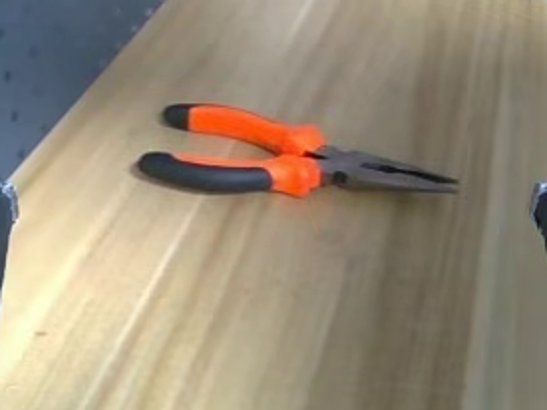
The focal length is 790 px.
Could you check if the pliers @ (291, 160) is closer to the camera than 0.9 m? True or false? true
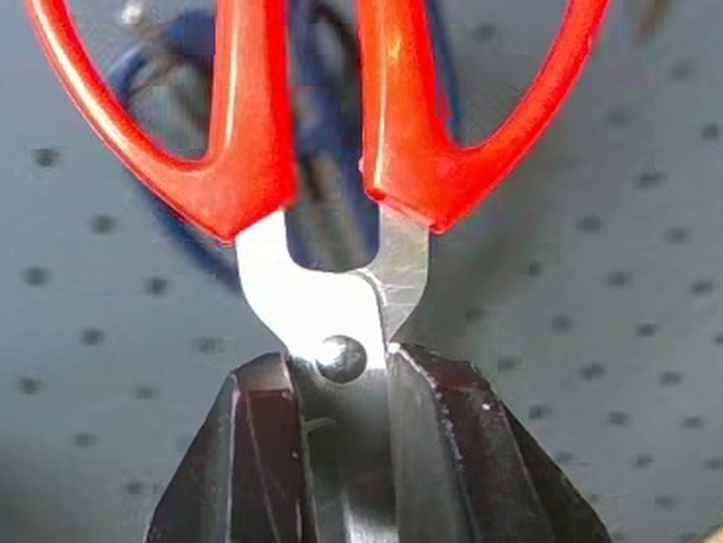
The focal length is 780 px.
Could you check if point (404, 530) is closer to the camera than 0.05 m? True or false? false
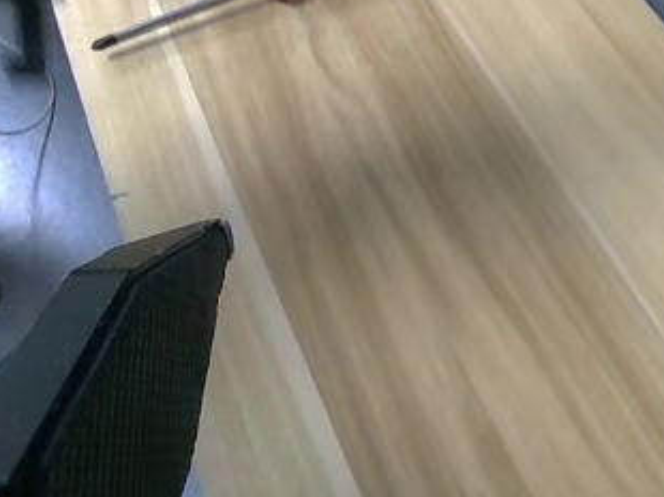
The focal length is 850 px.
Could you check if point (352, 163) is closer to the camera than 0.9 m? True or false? true
